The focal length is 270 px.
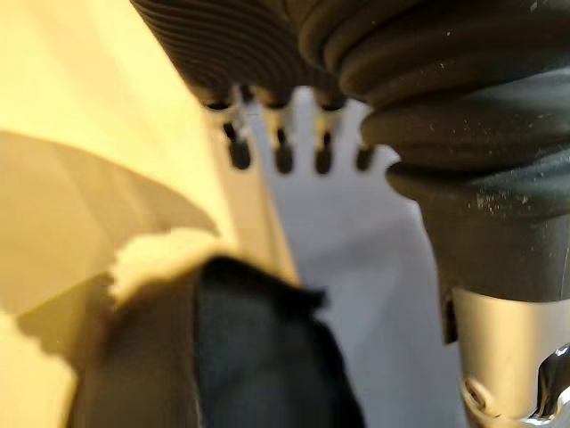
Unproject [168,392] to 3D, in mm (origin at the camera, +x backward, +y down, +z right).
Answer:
(-98, 61, -45)

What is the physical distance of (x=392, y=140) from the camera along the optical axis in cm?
6.6

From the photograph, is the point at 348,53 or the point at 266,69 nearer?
the point at 348,53

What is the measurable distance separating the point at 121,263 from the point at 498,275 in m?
0.154

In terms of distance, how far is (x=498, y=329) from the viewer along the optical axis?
6.6 centimetres

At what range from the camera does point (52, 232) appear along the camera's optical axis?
115 mm

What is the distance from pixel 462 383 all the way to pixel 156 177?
175 millimetres

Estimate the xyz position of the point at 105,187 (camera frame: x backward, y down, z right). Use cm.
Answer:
(-13.6, -1.8, -9.5)

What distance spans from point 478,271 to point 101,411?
13.5 cm

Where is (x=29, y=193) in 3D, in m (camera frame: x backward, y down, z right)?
(-0.110, -0.012, -0.108)

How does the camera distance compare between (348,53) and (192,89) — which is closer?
(348,53)

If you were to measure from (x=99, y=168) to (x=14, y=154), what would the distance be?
1.24 inches

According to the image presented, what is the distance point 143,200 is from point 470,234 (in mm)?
156

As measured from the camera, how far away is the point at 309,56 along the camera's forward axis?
0.072 m

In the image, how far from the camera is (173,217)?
0.558 feet

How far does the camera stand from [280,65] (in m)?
0.087

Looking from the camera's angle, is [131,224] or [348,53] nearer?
[348,53]

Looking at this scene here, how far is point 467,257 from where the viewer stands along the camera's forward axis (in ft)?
0.212

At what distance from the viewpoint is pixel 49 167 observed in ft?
0.386

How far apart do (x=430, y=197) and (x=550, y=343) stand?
0.044 metres

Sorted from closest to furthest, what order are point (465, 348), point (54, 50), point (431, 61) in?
point (431, 61), point (465, 348), point (54, 50)

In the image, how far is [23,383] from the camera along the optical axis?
0.325 ft

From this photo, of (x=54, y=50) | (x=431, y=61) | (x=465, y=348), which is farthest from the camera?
(x=54, y=50)
